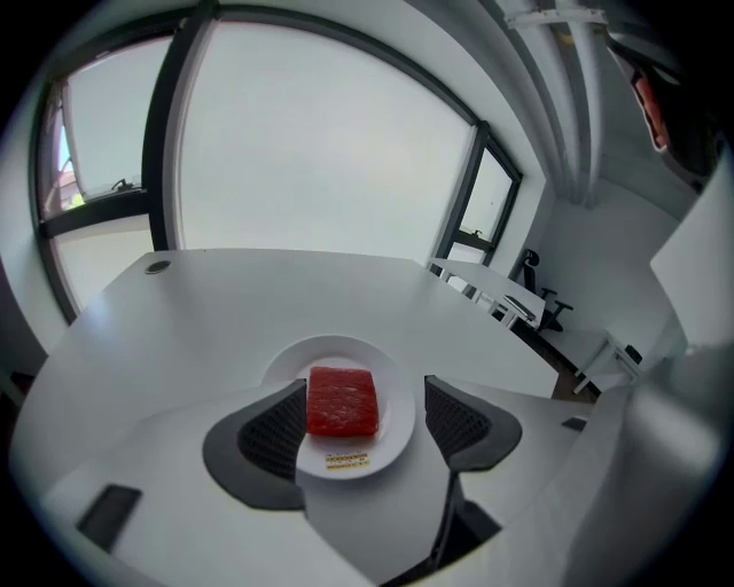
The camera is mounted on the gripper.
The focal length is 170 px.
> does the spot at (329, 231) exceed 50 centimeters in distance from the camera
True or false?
True
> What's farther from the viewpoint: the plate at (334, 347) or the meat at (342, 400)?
plate
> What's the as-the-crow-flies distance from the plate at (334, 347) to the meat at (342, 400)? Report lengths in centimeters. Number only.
7.3
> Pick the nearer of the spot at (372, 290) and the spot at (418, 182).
spot at (372, 290)
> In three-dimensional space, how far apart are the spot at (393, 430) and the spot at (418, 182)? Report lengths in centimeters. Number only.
113.8
